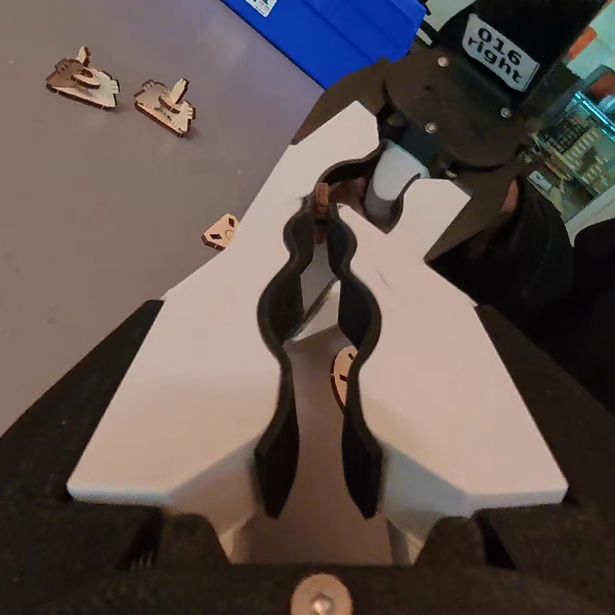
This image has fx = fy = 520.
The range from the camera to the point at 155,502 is 6.7 centimeters.
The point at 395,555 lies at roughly 19.7 centimeters from the camera.
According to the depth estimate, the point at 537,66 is 21.1 centimeters from the camera.
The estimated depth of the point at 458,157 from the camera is 22.8 centimeters.
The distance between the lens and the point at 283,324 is 10.4 centimeters.
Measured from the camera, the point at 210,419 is 7.6 centimeters away.
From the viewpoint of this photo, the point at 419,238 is 21.8 centimeters away.
